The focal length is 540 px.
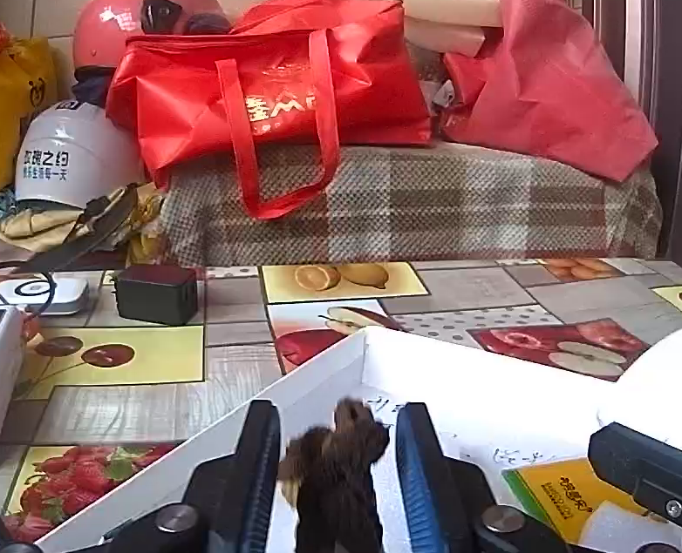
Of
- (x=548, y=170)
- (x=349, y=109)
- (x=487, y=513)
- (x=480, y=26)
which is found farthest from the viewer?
(x=480, y=26)

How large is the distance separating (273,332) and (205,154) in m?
0.29

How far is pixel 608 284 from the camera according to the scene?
21.54 inches

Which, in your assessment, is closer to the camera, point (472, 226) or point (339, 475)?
point (339, 475)

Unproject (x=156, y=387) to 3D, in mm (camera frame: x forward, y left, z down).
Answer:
(331, 120, 72)

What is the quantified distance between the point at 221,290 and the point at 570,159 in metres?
0.50

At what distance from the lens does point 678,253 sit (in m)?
0.76

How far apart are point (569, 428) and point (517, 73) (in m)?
0.54

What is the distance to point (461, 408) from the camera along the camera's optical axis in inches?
12.24

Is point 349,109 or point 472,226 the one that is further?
point 472,226

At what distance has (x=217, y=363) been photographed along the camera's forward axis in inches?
14.52

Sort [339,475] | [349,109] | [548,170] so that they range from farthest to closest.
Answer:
[548,170], [349,109], [339,475]

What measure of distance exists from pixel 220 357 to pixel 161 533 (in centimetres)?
30.9

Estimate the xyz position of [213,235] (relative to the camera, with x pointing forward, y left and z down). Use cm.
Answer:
(67.7, 16.4, -5.3)

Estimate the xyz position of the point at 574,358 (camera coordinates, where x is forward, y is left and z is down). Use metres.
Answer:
(0.392, -0.184, 0.063)

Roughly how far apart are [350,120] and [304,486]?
575 millimetres

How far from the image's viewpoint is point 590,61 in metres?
0.67

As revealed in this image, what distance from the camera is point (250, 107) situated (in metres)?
0.61

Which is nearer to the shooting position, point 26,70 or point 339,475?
point 339,475

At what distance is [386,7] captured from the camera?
0.65 meters

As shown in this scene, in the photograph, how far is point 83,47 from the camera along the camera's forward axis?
2.225 ft

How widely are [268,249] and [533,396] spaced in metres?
0.46

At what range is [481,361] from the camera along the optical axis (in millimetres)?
307
